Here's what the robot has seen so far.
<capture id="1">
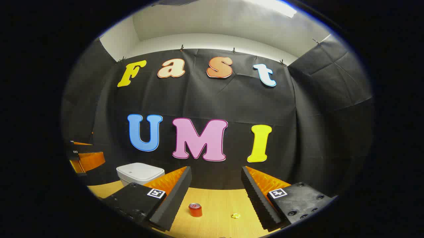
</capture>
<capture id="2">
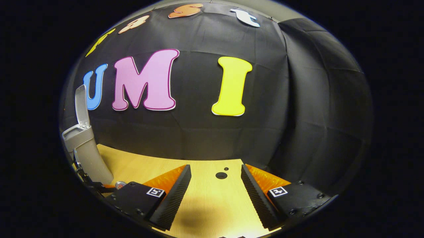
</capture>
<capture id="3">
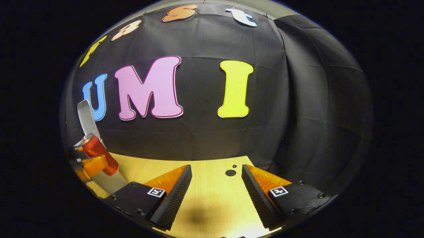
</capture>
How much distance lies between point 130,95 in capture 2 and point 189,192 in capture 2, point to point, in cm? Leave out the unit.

53.5

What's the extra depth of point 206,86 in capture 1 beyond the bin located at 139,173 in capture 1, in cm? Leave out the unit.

38.1

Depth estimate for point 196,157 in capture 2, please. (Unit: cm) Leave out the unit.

55.0

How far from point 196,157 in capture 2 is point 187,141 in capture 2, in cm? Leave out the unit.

12.6

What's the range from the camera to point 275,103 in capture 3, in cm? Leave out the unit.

54.0

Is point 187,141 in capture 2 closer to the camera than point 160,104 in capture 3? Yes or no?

No.

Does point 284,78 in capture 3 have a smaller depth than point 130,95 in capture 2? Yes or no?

No.

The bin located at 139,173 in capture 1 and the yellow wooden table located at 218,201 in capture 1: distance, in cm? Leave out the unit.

53.3

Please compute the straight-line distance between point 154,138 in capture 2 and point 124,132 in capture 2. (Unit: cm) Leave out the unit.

19.6

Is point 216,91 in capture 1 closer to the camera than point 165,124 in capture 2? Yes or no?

No.

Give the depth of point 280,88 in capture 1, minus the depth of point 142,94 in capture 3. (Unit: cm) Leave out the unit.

39.6

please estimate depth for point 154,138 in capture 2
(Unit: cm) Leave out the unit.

47.1

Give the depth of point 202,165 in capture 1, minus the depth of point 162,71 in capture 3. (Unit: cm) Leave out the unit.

29.4

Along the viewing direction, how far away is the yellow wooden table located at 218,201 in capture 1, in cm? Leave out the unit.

51.0

